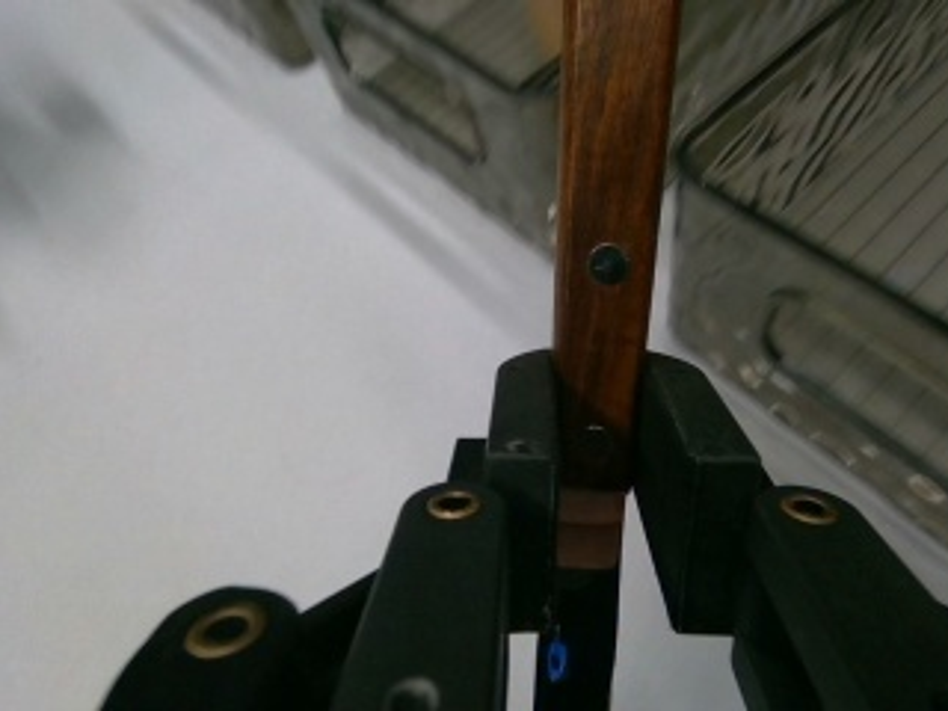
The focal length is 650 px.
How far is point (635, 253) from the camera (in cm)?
7.9
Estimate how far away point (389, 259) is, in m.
0.241
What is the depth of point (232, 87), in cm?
30.9
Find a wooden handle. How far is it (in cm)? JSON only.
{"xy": [620, 45], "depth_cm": 7.1}
